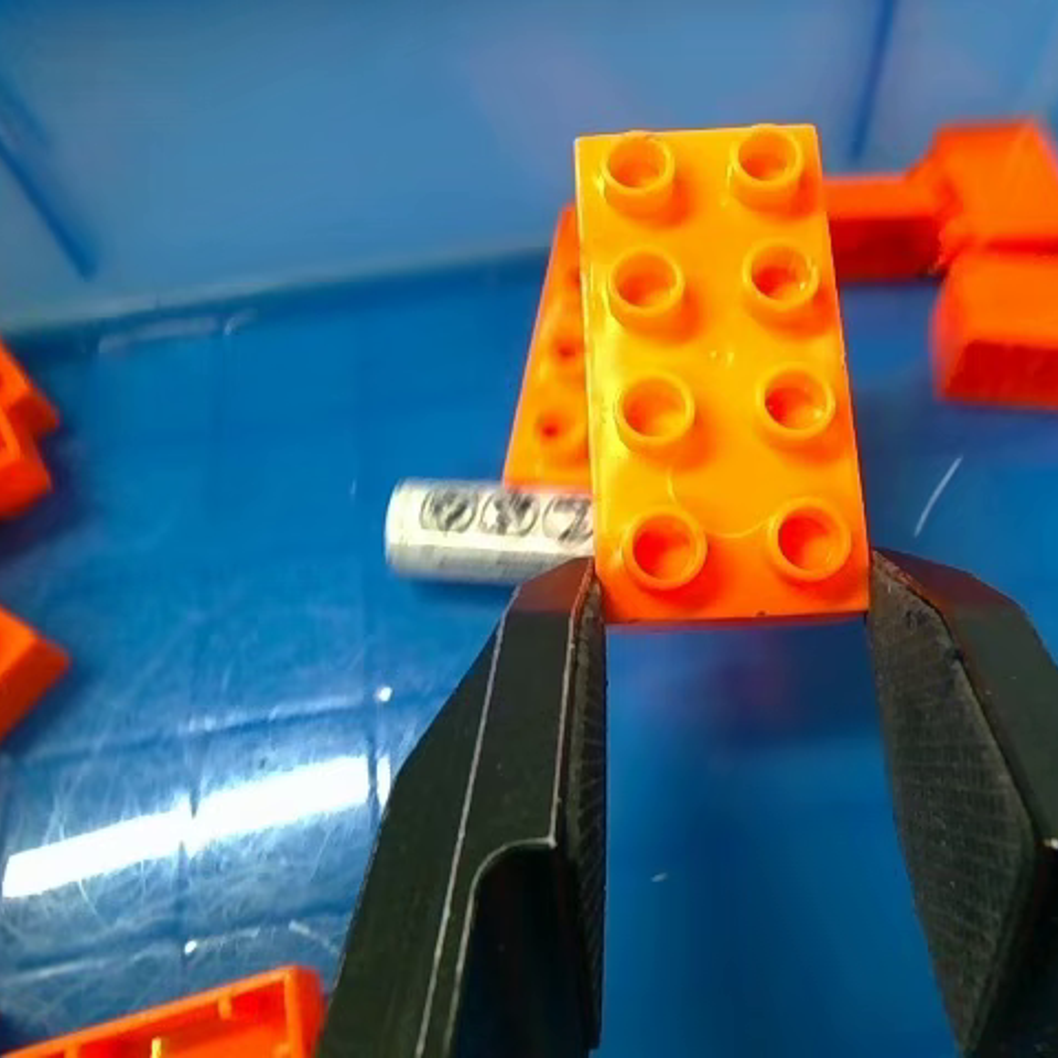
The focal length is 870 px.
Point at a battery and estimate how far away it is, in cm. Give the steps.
Pixel: (450, 530)
Opposite edges: (486, 583), (492, 484)
Apparent size = √((492 - 486)² + (583 - 484)²) = 99 px
Real size ≈ 1.6 cm
Distance = focal length × real size / apparent size = 870 × 1.6 / 99 = 14.1 cm
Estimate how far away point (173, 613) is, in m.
0.144
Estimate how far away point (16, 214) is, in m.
0.160
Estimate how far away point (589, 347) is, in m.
0.101
